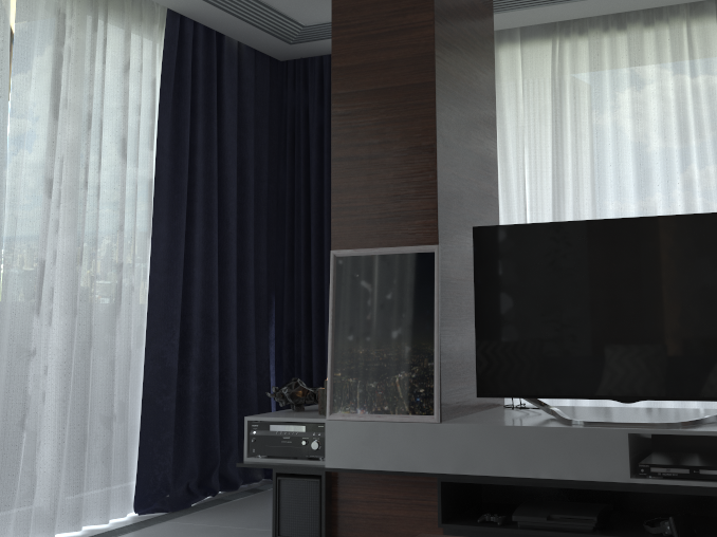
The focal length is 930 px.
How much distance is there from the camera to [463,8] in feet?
13.8

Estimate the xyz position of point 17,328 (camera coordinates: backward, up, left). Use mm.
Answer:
(-4091, -243, 1428)

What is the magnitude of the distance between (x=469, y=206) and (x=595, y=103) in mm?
1334

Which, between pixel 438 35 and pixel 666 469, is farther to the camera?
pixel 438 35

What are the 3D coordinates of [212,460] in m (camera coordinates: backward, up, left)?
(-5.19, -1.01, 0.77)

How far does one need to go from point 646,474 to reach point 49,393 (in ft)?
8.36

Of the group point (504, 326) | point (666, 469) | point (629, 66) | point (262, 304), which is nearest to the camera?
point (666, 469)

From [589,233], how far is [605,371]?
543 mm

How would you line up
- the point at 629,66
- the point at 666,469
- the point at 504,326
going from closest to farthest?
the point at 666,469 → the point at 504,326 → the point at 629,66

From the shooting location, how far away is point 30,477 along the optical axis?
4.13 metres

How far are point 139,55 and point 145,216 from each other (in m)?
0.82

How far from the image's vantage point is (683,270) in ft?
11.5

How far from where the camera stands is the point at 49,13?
13.9 feet

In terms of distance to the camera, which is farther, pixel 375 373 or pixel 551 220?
pixel 551 220

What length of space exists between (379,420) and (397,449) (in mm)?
137

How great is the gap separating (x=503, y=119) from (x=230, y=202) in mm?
1635

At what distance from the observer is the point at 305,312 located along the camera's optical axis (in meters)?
5.68

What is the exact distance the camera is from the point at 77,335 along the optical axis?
4.41m

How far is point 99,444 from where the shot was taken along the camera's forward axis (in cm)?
451

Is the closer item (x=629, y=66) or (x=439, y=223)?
(x=439, y=223)

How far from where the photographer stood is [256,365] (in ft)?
18.6

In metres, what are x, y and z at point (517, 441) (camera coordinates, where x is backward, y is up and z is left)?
(-3.57, -0.65, -0.60)

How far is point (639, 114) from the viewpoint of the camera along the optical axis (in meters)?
4.89
